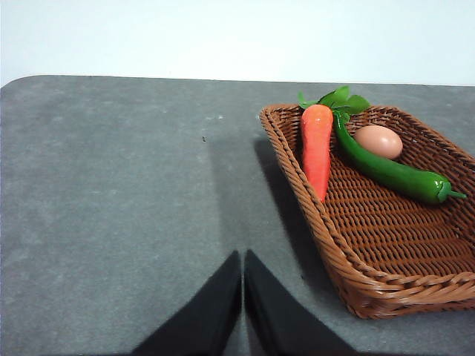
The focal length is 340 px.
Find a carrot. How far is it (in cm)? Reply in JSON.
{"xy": [317, 118], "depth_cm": 38.8}
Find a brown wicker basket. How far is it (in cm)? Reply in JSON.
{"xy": [398, 255], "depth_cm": 29.0}
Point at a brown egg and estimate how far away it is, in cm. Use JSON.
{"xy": [380, 140], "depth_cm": 40.7}
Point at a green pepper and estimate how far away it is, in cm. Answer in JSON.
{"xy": [427, 187], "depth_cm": 33.2}
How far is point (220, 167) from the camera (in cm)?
41.5
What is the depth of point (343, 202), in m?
0.35
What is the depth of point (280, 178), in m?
0.40
